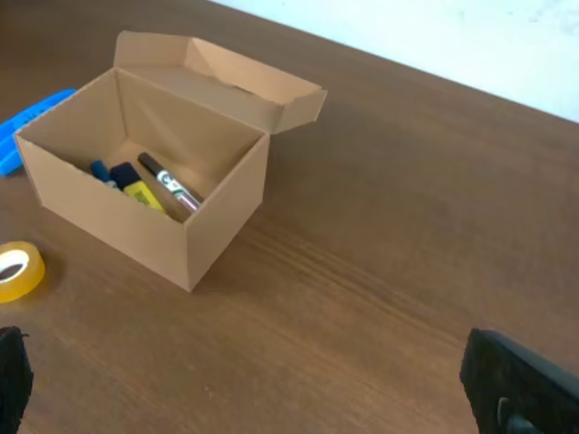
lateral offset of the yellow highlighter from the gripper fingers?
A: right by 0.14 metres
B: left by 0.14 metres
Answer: B: left by 0.14 metres
